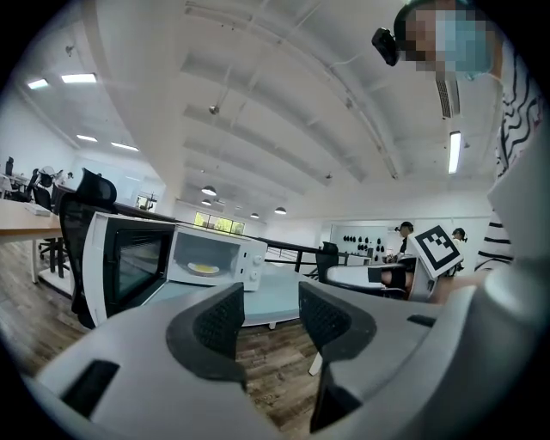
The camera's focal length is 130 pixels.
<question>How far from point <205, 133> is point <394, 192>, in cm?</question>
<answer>approx. 601.8 cm</answer>
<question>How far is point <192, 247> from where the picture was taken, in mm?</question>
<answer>approx. 501 mm</answer>
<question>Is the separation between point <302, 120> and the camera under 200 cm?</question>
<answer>no</answer>
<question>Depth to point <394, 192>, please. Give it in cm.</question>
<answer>approx. 322.6 cm</answer>
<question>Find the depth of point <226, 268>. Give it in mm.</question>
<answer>approx. 577 mm</answer>
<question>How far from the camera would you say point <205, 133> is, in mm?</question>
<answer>approx. 3114 mm</answer>
